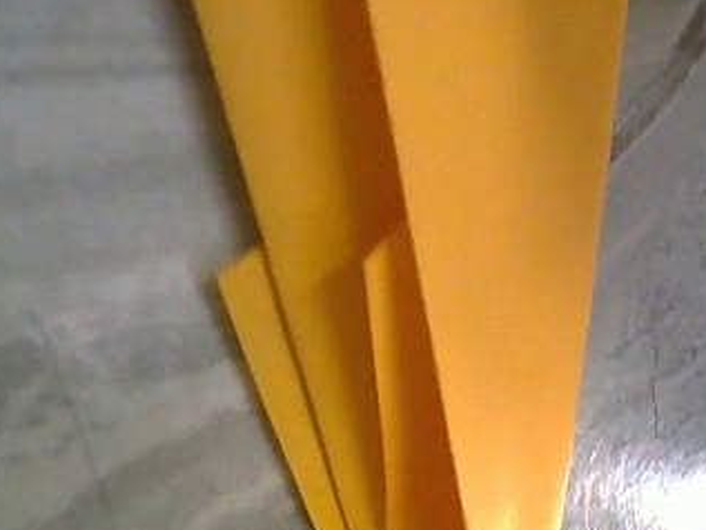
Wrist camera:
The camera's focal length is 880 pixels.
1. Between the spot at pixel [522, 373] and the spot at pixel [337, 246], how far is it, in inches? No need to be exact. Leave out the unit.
1
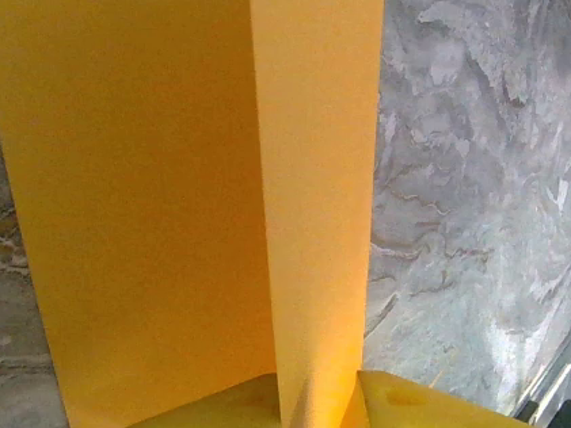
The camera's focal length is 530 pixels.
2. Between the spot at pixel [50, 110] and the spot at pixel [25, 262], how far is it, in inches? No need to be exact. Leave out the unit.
1
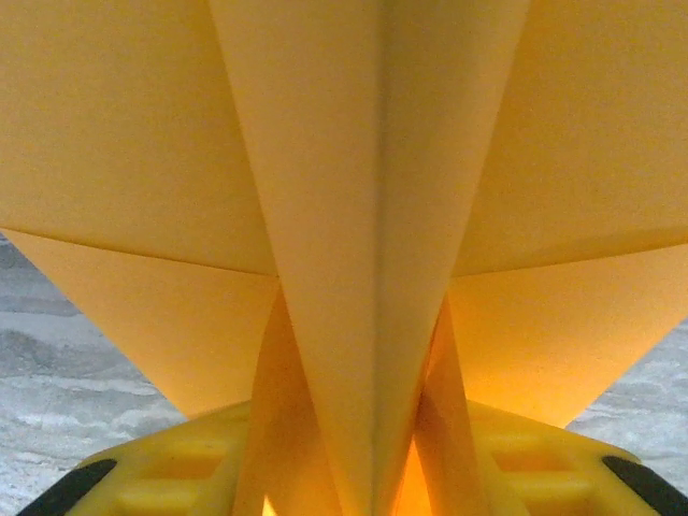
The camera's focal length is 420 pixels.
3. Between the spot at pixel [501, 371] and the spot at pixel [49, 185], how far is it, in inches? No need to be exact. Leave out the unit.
4
